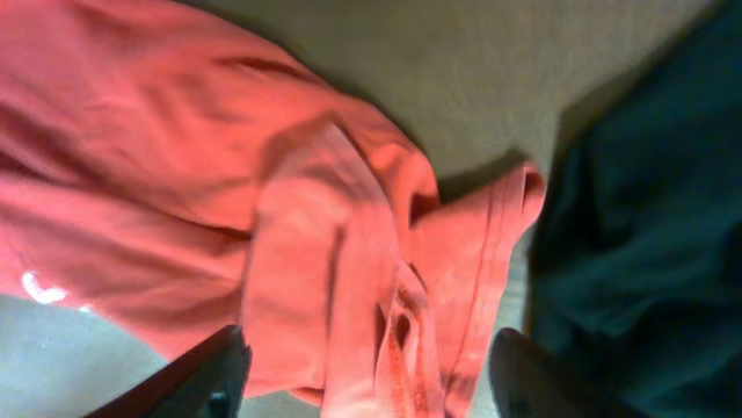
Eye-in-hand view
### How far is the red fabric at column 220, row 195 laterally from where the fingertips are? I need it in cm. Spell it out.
Left nine centimetres.

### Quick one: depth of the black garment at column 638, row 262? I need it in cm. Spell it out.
Seventeen centimetres.

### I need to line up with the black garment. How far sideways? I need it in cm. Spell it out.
Right twelve centimetres.

